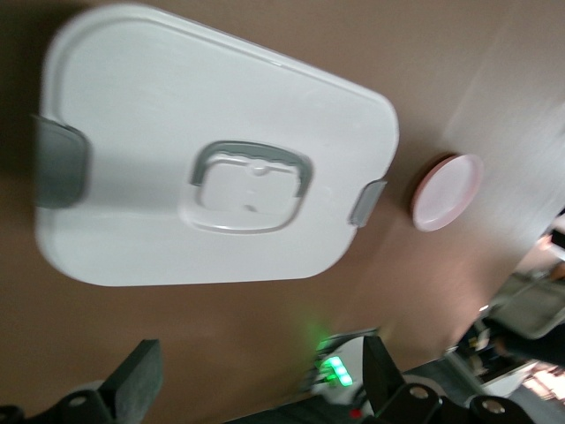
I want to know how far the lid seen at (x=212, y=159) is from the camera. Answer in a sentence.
The camera is separated from the lid seen at (x=212, y=159) by 29.8 cm.
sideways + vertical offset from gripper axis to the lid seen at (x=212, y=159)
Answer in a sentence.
The planar move that aligns the end effector with the lid seen at (x=212, y=159) is 5.4 cm left and 9.9 cm up.
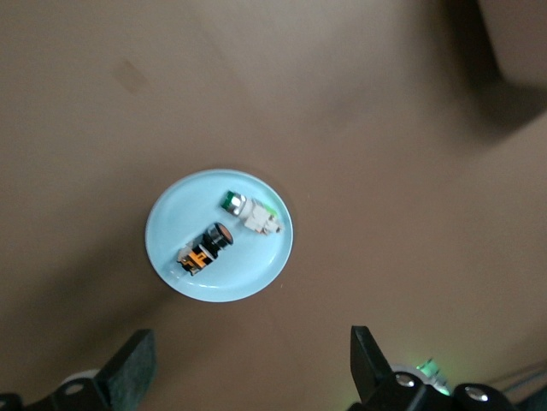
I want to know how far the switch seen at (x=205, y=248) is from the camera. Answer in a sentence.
The camera is separated from the switch seen at (x=205, y=248) by 40.3 cm.
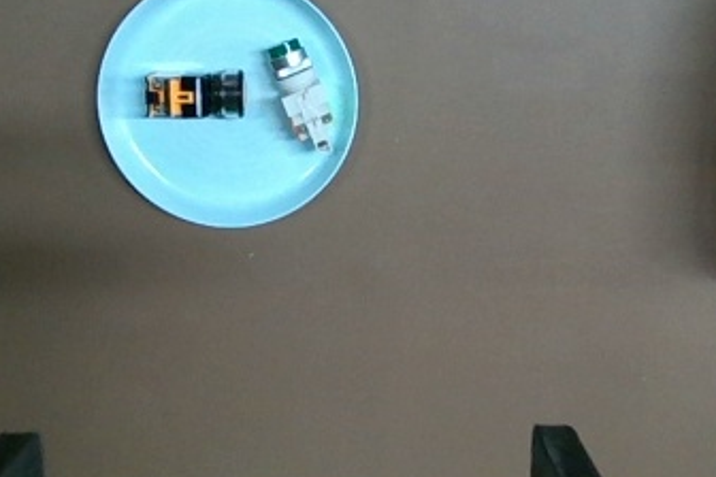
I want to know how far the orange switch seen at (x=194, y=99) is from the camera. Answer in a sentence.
The camera is separated from the orange switch seen at (x=194, y=99) by 58.7 cm.
